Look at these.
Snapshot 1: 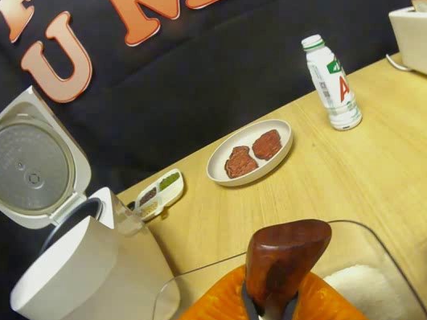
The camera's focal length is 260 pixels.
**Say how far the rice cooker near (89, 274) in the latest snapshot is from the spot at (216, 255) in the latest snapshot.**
7.9 inches.

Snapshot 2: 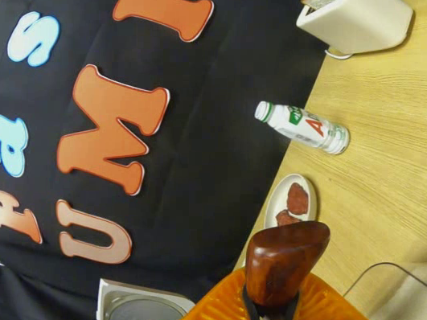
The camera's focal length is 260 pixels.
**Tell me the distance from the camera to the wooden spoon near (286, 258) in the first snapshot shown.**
3.4 inches.

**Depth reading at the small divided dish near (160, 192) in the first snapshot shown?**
26.4 inches.

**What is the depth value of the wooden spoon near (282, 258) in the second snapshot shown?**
3.4 inches.

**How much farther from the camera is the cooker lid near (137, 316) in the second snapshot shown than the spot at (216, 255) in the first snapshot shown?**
4.1 inches.

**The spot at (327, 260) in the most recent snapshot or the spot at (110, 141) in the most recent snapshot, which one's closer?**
The spot at (327, 260) in the most recent snapshot.

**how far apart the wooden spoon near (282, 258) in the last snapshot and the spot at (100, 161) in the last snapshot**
31.5 inches.

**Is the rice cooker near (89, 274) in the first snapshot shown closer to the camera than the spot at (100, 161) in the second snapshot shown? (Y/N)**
Y.

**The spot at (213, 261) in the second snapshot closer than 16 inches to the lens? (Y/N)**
N.

